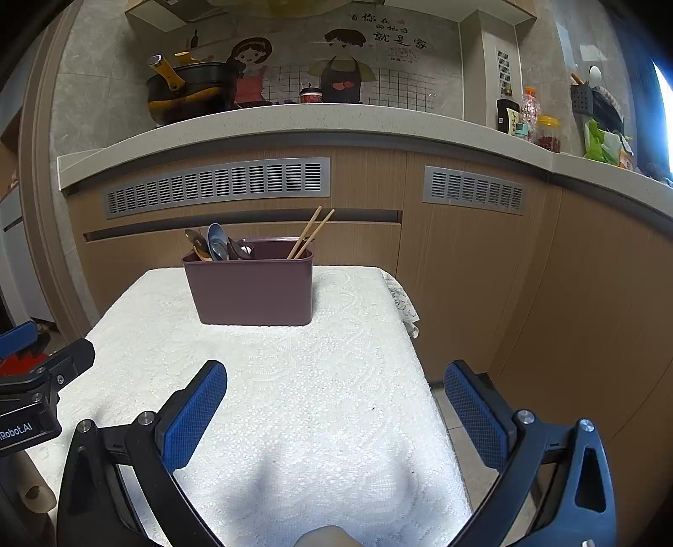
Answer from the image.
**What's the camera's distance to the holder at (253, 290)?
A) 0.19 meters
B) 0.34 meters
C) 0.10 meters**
B

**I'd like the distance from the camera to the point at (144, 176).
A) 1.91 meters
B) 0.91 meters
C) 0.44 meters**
C

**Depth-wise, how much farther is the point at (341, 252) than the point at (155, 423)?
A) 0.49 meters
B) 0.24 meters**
A

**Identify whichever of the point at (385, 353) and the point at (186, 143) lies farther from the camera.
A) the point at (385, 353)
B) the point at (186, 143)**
B

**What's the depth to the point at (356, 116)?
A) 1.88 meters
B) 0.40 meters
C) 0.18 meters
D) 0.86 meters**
B

